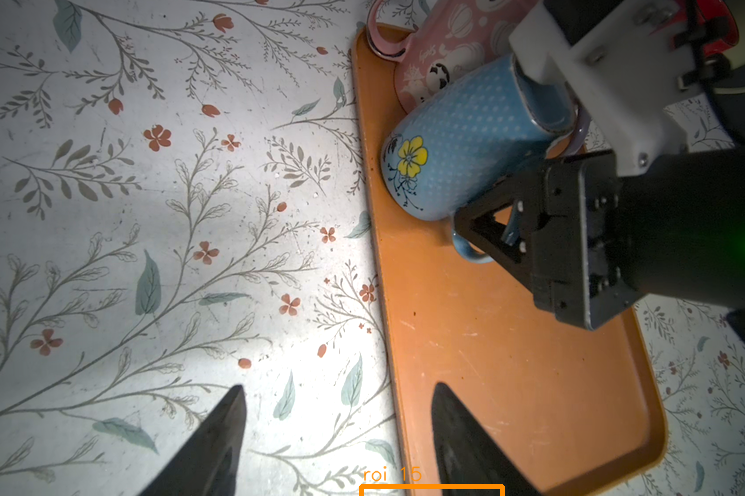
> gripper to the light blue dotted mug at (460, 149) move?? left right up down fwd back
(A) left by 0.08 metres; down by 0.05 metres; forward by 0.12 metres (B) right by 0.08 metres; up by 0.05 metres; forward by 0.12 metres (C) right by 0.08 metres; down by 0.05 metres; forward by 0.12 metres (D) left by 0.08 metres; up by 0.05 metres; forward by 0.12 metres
(B)
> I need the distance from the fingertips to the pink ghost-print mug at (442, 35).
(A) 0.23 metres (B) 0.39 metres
(A)
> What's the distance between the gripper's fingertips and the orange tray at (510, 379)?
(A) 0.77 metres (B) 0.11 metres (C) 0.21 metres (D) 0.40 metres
(C)
